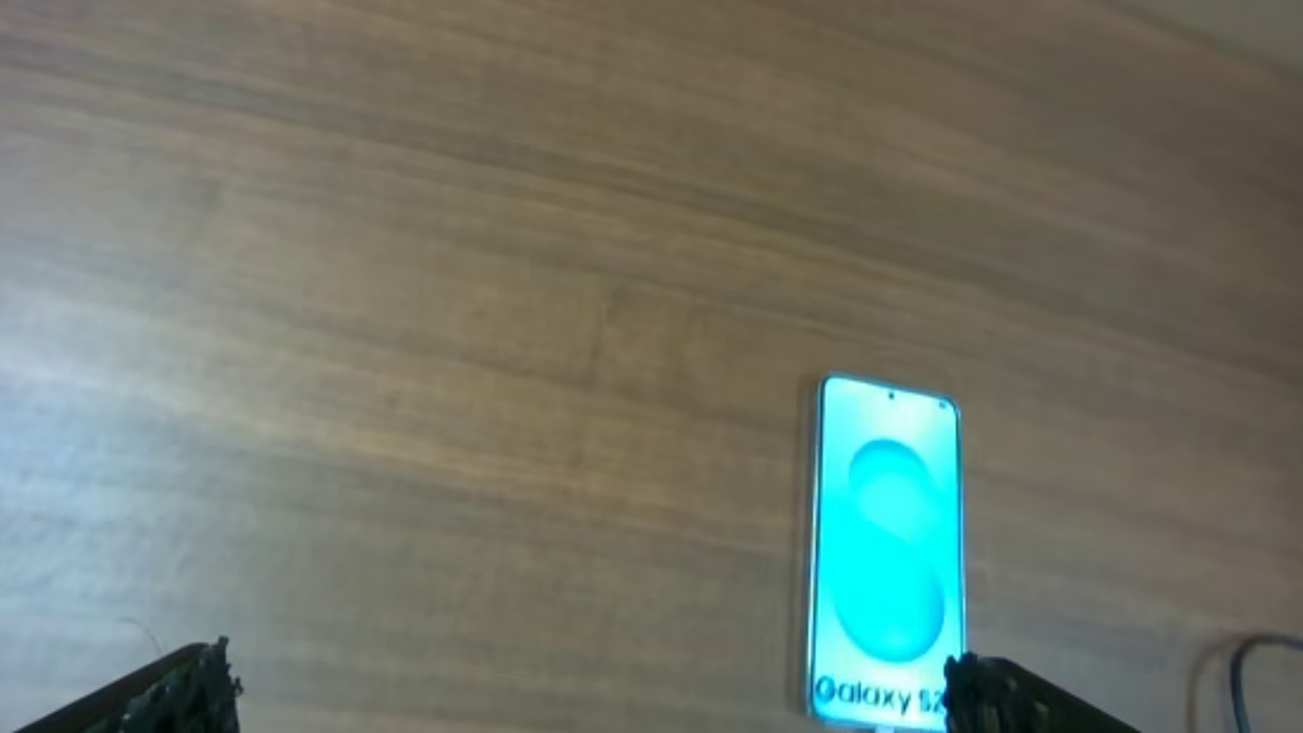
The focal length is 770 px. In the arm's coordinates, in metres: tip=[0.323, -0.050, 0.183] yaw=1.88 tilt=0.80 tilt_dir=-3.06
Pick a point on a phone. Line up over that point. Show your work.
Phone: at (888, 500)
Spot straight below the gripper: (475, 680)
Offset right in the picture ≈ 0.171 m
Offset up in the picture ≈ 0.076 m
Picture right, in the arm's axes = (cos(yaw), sin(yaw)) = (cos(1.88), sin(1.88)) = (-0.304, 0.953)
Picture up, in the arm's axes = (-sin(yaw), cos(yaw)) = (-0.953, -0.304)
Move = offset right × picture right + offset up × picture up = 0.171 × (-0.304, 0.953) + 0.076 × (-0.953, -0.304) = (-0.124, 0.140) m
Goal = tip + move = (0.323, -0.050) + (-0.124, 0.140) = (0.199, 0.090) m
Distance to move = √((-0.124)² + 0.140²) = 0.187 m
Lined up before moving (within 0.02 m)? 0.187 ≥ 0.02, so no
